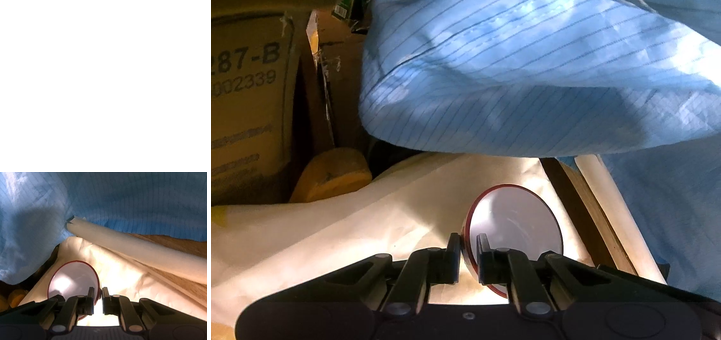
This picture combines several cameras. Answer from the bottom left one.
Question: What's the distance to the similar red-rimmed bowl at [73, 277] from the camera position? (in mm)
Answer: 171 millimeters.

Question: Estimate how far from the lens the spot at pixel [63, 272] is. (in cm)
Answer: 17.3 centimeters.

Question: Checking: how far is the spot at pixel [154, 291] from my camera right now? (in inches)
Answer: 5.5 inches.

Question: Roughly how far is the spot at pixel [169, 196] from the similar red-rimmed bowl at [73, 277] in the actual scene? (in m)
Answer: 0.149 meters.

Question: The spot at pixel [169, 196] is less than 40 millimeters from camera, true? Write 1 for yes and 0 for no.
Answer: 0

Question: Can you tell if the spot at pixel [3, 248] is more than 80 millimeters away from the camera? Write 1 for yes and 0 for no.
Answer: 1

